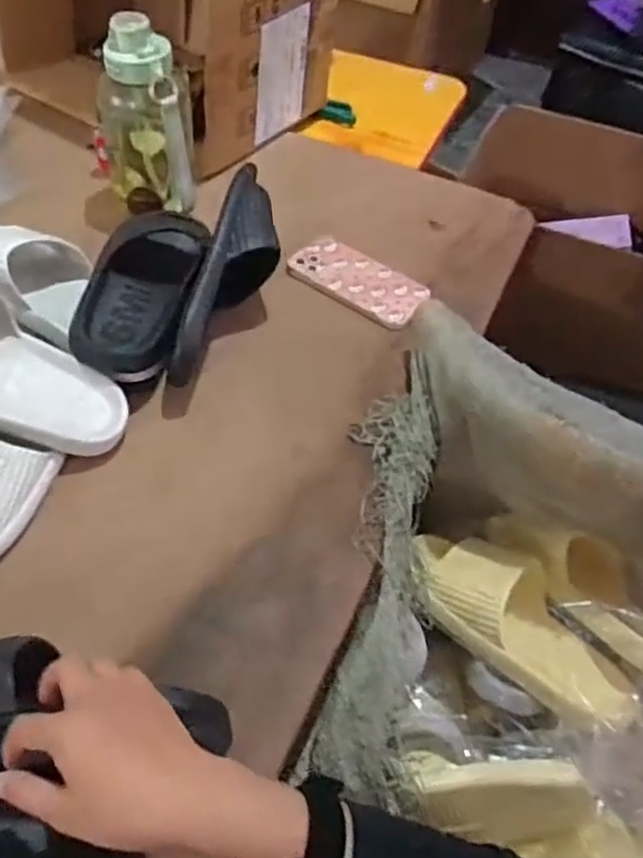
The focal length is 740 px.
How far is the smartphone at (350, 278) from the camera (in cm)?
86.0
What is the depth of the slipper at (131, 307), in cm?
77.8
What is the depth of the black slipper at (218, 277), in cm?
76.1
